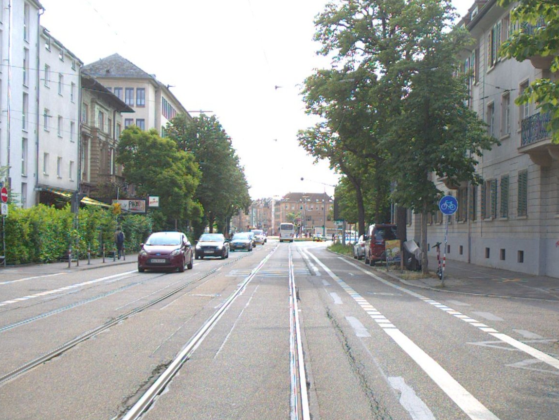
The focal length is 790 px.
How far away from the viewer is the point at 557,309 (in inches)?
674

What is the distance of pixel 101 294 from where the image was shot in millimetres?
19147

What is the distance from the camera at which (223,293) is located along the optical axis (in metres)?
19.7

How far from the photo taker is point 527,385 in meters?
8.06

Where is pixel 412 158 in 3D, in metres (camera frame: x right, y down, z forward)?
(4.86, -1.80, 28.59)

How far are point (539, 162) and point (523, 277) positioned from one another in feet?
13.1

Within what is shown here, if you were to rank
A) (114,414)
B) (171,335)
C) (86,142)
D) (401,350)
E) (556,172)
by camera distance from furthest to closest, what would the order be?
(86,142), (556,172), (171,335), (401,350), (114,414)

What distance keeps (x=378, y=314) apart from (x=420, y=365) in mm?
5946

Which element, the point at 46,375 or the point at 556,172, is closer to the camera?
the point at 46,375

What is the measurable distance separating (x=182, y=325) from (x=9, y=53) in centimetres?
3866

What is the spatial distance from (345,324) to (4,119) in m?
38.1

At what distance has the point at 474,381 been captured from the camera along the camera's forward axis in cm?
816

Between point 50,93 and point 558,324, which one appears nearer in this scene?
point 558,324

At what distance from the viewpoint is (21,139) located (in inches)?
1952

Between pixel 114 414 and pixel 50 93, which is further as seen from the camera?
pixel 50 93

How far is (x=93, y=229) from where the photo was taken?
43.7 meters

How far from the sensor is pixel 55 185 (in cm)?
5676

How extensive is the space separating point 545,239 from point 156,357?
21.7 metres

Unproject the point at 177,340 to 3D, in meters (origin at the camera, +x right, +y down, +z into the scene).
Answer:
(-1.42, 1.74, 11.01)

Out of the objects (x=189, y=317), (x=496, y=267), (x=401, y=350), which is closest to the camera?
(x=401, y=350)

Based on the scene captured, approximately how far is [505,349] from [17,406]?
22.0ft

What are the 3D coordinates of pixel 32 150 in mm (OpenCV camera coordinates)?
(-15962, -3665, 51556)

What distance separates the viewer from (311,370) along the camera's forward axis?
8822 mm
